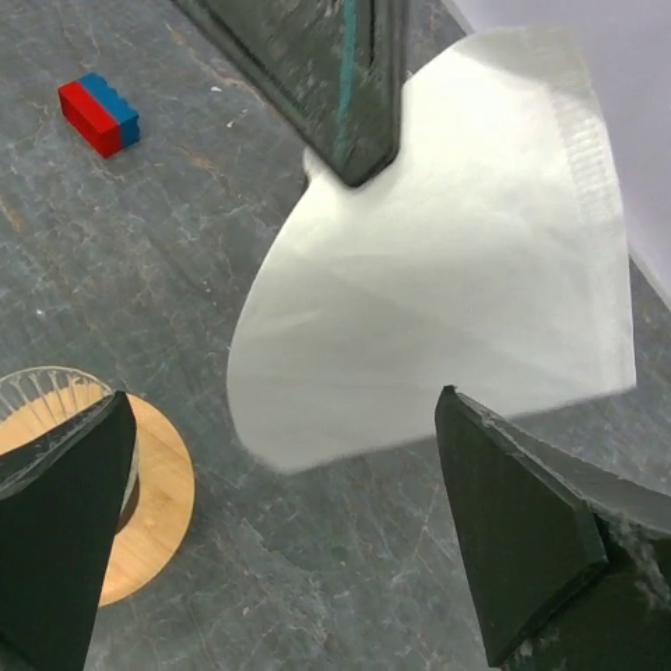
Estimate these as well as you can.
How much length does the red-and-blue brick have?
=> My estimate is 73 millimetres.
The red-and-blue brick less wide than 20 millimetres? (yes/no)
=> No
